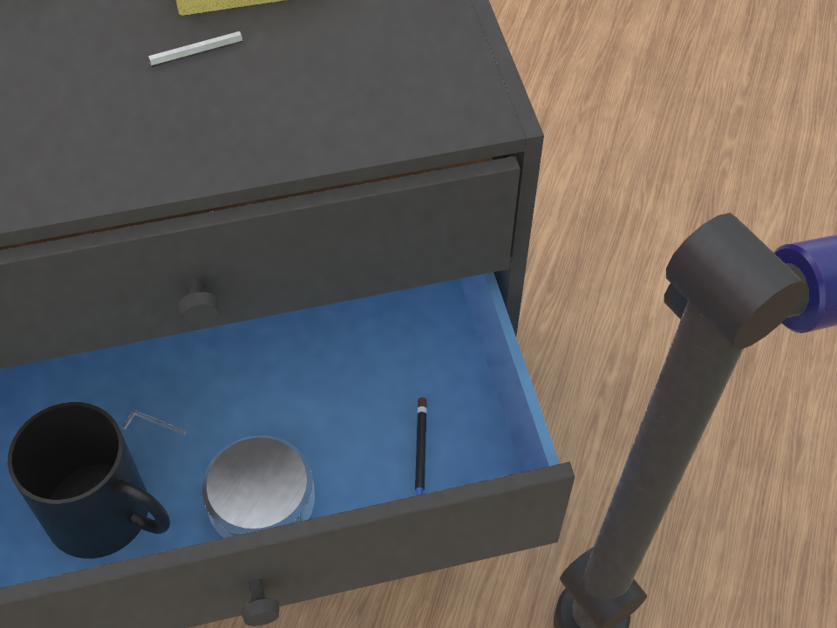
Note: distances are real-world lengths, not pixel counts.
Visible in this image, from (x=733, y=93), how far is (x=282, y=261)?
95.2 centimetres

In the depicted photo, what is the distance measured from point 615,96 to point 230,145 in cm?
89.1

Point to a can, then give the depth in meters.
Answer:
(257, 486), 0.888 meters

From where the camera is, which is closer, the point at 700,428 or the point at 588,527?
the point at 700,428

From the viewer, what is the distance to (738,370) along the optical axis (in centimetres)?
131.9

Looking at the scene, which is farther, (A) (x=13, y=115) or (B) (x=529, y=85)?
(B) (x=529, y=85)

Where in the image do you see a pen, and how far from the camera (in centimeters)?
(420, 446), 93.9 centimeters

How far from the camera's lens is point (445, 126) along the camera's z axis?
0.789 m

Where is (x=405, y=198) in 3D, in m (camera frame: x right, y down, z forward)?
(-0.009, -0.078, 0.785)

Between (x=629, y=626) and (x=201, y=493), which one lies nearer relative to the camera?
(x=201, y=493)

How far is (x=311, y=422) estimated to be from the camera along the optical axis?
3.147 feet

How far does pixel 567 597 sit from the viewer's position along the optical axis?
1.133 meters

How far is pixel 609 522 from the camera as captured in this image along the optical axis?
0.945m

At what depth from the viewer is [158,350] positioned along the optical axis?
998mm

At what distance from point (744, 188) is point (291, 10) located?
2.628 feet

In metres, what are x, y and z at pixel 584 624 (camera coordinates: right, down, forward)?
(0.158, 0.296, 1.104)

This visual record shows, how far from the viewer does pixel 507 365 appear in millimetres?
907

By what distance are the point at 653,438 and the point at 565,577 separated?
0.985 ft

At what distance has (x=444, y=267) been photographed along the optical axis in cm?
86.2
